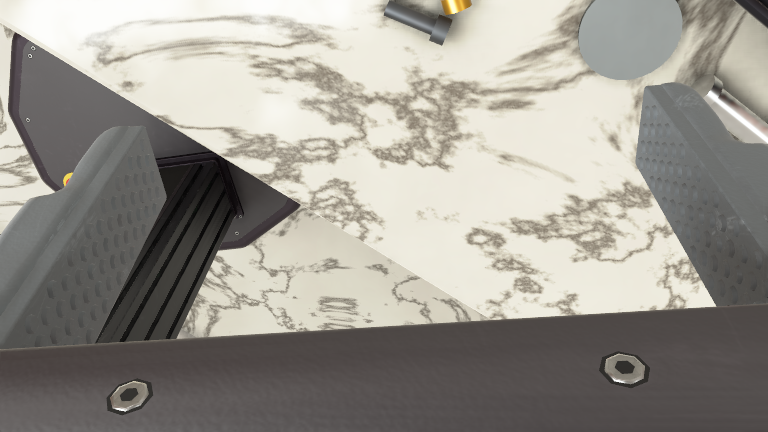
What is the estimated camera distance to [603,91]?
523 millimetres

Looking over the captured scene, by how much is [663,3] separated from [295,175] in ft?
0.995

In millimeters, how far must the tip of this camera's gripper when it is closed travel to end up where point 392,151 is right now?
403

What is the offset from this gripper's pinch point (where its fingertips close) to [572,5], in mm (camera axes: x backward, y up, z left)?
(-328, 129, -129)

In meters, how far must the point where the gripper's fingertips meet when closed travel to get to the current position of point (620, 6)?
0.381

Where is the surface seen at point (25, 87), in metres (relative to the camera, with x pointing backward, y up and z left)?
(-1.140, 0.207, 0.578)

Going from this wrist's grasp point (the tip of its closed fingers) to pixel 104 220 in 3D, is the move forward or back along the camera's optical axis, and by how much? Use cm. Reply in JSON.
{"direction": "back", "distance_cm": 2.6}

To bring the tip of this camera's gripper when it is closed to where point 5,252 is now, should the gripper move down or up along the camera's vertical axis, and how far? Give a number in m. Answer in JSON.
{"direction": "down", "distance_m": 0.023}

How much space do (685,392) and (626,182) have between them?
1.717 ft

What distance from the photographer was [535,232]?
0.595 meters

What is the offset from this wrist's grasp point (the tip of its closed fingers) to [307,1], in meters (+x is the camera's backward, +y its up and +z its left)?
(-0.341, 0.136, 0.057)

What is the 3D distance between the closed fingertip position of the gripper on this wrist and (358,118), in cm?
39.3

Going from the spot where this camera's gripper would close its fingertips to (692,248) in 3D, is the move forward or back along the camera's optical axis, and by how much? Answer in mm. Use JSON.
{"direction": "back", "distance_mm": 32}

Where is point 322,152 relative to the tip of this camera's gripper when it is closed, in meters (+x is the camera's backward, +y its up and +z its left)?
(-0.407, 0.035, 0.052)

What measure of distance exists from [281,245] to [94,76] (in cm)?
106.0

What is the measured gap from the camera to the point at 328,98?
0.544 m

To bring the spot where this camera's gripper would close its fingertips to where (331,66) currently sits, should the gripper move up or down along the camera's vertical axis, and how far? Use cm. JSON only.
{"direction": "up", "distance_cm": 9.5}

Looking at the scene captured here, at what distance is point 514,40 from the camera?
50.8 centimetres

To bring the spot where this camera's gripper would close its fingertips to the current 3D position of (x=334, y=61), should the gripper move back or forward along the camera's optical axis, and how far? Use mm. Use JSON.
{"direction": "forward", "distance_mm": 364}

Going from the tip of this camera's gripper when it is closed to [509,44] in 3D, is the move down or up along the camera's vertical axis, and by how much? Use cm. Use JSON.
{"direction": "up", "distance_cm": 10.7}
